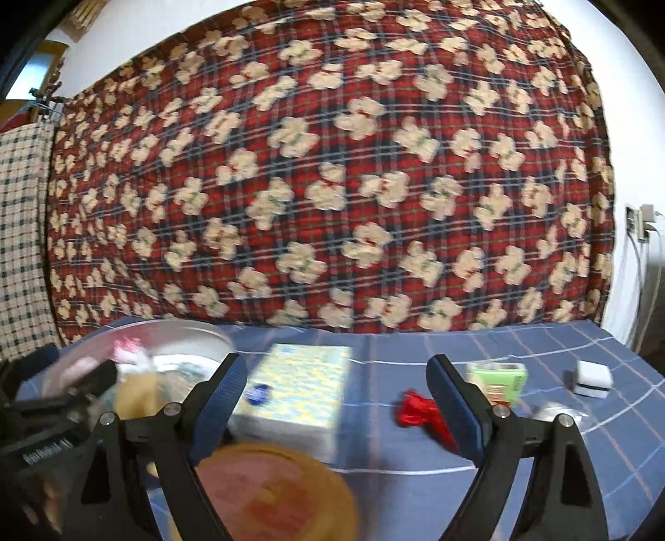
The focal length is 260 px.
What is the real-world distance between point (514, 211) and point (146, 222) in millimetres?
714

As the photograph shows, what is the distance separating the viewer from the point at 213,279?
433 mm

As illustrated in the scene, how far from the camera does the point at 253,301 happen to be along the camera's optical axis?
0.44 meters

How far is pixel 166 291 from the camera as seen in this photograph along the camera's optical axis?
1.508 ft

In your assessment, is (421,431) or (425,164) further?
(425,164)

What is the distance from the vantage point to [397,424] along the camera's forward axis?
0.22m

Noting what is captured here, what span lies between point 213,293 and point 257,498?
0.40 m

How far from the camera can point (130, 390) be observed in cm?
16.4

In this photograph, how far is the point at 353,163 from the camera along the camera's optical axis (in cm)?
36.1

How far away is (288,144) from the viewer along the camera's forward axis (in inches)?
13.92

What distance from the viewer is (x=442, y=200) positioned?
1.224 ft

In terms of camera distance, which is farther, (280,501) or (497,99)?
(497,99)

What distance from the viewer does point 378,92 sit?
0.32m

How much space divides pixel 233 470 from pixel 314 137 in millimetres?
416

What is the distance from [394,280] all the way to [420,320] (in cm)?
9.1

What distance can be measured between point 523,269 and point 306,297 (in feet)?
1.34

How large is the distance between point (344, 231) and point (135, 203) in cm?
44.9

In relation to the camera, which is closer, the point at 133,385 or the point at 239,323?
the point at 133,385

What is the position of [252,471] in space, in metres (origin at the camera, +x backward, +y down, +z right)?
(-0.121, 0.113, -0.051)

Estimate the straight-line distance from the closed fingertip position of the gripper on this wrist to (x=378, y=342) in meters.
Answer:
0.29

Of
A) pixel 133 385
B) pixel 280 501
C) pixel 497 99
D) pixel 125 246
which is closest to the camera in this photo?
pixel 280 501

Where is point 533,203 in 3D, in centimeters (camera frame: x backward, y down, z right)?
(-35.0, -15.4, 36.6)

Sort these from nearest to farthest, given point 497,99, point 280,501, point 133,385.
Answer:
point 280,501 → point 133,385 → point 497,99

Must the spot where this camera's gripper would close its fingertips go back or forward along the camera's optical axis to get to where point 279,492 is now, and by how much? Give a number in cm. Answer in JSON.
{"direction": "back", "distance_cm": 2.2}

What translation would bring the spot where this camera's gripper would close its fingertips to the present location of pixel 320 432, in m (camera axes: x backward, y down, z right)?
(-0.039, 0.072, -0.012)

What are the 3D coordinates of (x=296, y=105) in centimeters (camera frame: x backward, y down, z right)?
(-33.6, -29.3, -6.4)

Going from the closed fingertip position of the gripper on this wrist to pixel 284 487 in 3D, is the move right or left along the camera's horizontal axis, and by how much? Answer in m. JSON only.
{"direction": "left", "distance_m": 0.030}
